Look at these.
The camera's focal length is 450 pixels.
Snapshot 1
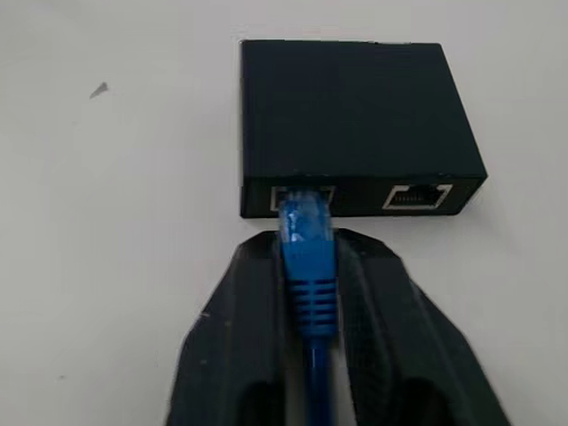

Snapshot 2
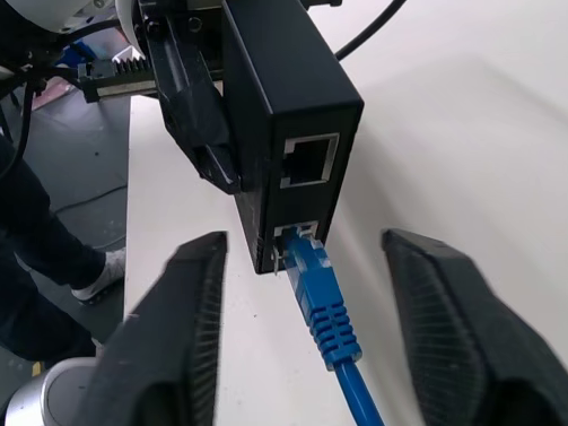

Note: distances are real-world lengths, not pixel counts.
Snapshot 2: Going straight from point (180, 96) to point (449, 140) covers 16.1 centimeters.
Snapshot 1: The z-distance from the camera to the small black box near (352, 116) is 10.8 centimeters.
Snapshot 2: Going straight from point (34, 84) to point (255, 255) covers 20.0 centimeters.
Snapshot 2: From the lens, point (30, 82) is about 24.1 centimeters away.
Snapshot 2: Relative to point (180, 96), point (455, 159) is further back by 10.5 centimeters.
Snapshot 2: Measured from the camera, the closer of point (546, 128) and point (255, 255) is point (255, 255).
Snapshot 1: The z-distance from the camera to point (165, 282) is 10.3 centimeters.
